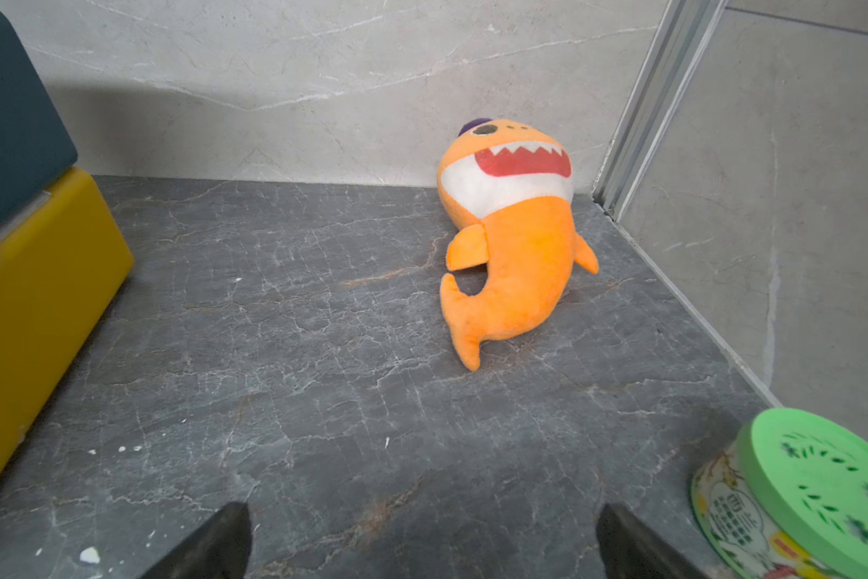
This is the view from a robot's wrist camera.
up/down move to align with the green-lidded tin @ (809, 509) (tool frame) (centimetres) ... 4.4 down
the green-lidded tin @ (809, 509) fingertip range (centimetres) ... 16.0
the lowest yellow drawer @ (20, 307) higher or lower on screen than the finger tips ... higher
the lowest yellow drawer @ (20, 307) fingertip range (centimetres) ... 23.3
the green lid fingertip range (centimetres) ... 18.0
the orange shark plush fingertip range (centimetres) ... 24.9
